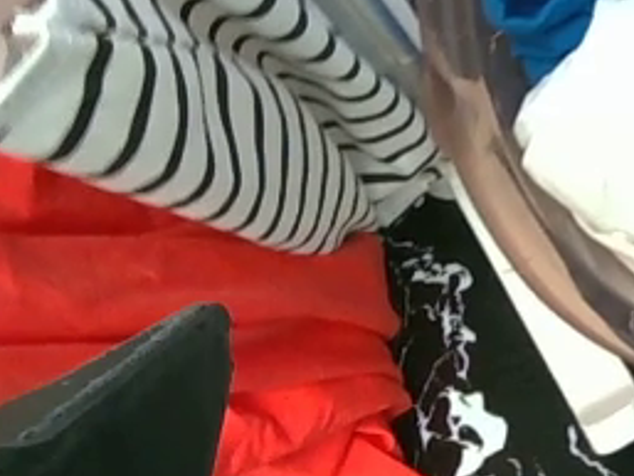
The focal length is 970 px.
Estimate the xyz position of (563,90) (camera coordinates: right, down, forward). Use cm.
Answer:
(10.0, -6.1, 38.4)

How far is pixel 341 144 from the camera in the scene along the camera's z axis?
1.293ft

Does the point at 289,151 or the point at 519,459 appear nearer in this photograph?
the point at 289,151

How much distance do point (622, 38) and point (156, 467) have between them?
1.010 feet

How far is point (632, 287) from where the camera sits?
1.240 feet

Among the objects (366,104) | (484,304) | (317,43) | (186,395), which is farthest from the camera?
(484,304)

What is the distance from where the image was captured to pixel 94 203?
0.336m

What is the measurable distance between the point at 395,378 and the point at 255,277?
98mm

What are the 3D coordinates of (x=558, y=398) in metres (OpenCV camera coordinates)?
(0.108, 0.072, 0.426)

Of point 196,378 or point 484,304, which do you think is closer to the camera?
point 196,378

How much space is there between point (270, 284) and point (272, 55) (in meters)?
0.093

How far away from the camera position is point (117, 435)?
11.5cm

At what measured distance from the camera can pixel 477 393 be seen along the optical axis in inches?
17.49

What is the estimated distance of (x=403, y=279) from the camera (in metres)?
0.489

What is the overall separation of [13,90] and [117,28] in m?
0.034

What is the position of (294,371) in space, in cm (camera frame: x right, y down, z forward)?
(-0.7, 5.1, 38.4)

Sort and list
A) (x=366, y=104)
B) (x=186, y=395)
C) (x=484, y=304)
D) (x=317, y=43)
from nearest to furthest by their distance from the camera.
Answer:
(x=186, y=395) → (x=317, y=43) → (x=366, y=104) → (x=484, y=304)

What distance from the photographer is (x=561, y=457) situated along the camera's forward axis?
0.413m

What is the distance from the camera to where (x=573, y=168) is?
0.375m

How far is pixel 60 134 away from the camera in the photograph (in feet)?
0.726

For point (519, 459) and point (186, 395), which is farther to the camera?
point (519, 459)

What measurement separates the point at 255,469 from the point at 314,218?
0.099 metres

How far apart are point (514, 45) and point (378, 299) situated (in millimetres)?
136
